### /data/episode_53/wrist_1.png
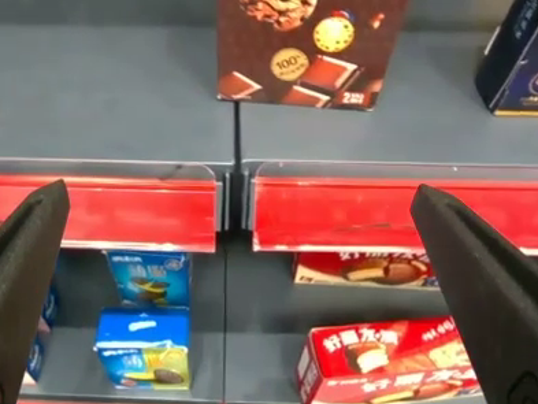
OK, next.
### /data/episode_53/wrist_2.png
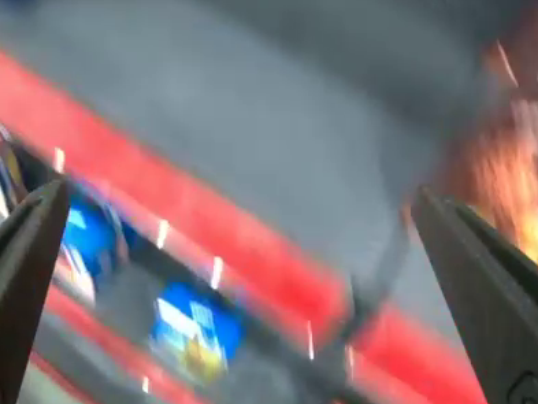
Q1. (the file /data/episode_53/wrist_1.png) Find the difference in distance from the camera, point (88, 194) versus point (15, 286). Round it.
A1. Around 5 inches

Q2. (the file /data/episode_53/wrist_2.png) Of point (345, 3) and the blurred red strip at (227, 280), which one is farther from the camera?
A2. Point (345, 3)

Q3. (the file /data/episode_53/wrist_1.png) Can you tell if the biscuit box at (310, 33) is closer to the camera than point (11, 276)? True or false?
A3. False

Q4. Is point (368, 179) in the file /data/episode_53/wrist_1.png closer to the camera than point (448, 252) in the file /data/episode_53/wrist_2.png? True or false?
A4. False

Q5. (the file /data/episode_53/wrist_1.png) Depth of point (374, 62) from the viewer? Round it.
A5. Around 10 inches

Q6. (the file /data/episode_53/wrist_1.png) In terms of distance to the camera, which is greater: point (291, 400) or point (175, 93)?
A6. Point (291, 400)

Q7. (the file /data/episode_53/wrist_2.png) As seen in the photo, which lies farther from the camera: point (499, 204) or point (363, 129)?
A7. Point (363, 129)

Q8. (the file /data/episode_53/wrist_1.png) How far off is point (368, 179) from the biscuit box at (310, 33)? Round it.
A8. Around 3 inches

